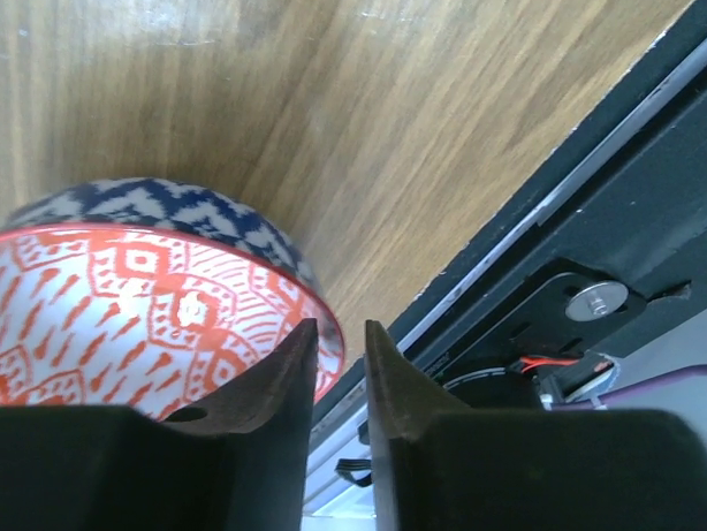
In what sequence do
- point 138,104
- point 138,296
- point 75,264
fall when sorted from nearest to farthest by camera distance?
point 138,104 < point 75,264 < point 138,296

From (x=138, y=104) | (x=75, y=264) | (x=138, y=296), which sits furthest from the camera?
(x=138, y=296)

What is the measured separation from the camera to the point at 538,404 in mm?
259

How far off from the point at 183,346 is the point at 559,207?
173mm

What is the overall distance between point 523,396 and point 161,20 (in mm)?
238

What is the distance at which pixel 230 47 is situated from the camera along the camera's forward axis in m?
0.127

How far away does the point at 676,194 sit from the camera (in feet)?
0.605

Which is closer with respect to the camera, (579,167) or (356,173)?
(356,173)

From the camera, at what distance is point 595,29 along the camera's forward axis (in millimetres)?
132

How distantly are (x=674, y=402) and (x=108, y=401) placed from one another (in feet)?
1.158

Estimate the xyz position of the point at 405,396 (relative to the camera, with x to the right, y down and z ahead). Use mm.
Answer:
(10, 24, 82)

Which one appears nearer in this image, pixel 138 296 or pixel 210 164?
pixel 210 164

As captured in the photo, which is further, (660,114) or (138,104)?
(660,114)

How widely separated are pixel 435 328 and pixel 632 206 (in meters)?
0.115

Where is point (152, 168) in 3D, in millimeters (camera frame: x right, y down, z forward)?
(-68, -33, 153)

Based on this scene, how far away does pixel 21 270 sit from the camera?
14.4 cm

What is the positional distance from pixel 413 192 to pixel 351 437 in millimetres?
236

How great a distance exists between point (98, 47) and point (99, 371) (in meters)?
0.116

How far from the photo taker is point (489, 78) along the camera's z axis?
0.141m

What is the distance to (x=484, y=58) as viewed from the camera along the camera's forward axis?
136mm

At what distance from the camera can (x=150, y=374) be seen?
18.6 centimetres

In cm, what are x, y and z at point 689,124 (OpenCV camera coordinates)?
(12.3, -5.1, 16.2)

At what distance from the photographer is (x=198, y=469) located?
0.042m
